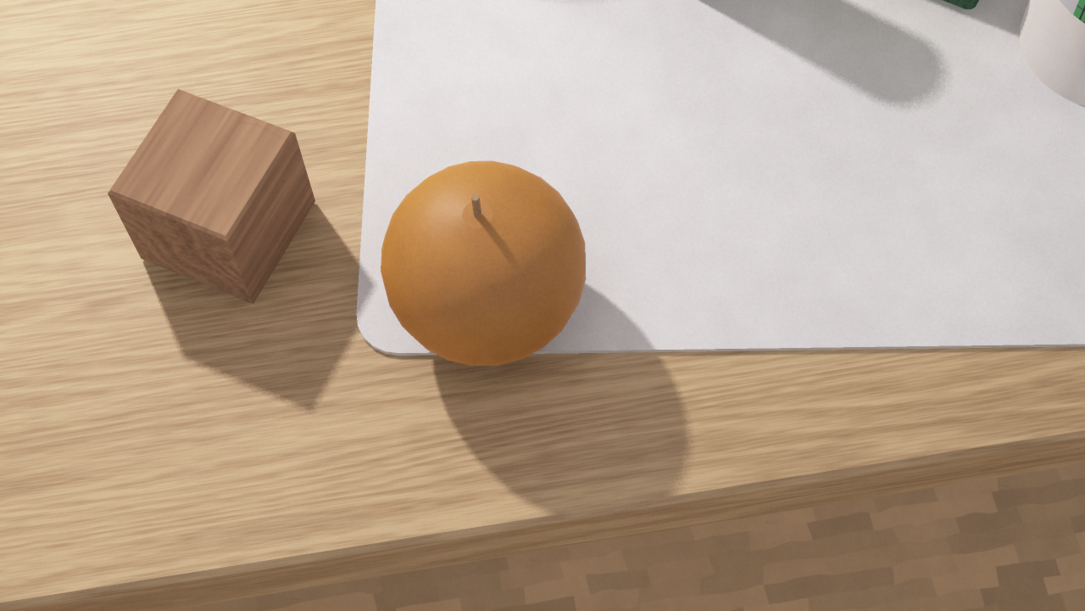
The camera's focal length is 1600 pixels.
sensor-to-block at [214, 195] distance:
52 cm
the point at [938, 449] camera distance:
52 cm
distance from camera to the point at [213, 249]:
52 cm
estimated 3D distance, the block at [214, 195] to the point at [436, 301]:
9 cm
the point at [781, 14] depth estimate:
60 cm
